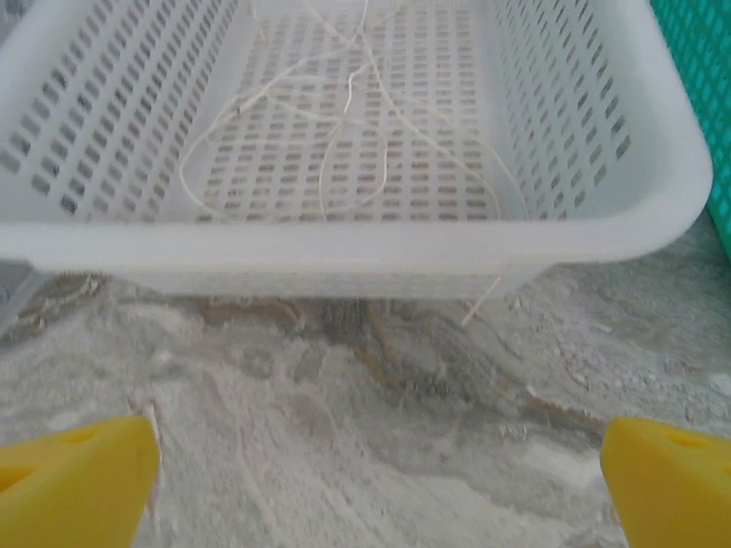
The sideways and vertical offset from the gripper's axis to the teal basket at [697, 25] is 16.0 centimetres to the right and 8.8 centimetres up.
In the pointing direction, the distance still to close between the jaws and the teal basket is 18.8 centimetres.
